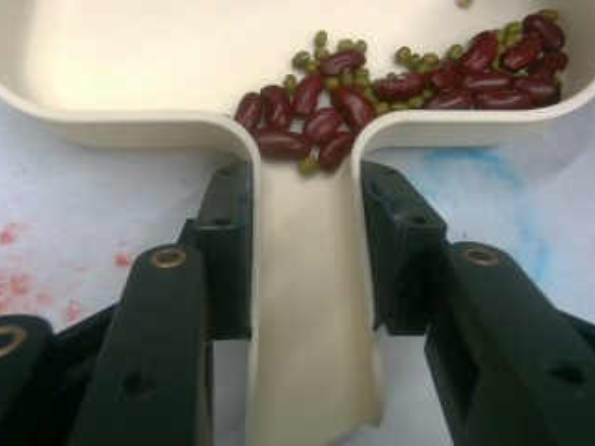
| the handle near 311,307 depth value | 96 millimetres |
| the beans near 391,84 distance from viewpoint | 110 millimetres |
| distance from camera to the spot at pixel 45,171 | 112 millimetres |
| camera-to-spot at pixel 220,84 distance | 115 millimetres |
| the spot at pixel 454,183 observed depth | 122 millimetres |
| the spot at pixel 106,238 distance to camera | 108 millimetres |
